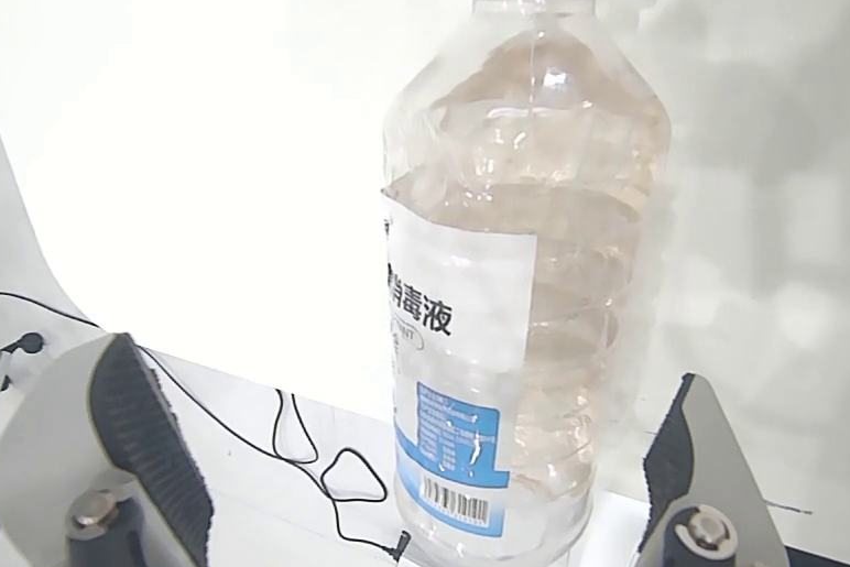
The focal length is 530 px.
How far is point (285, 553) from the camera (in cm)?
151.7
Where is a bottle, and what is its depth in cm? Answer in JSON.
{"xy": [522, 152], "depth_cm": 9.6}
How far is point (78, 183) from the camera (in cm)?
24.6
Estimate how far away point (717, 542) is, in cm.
8.0
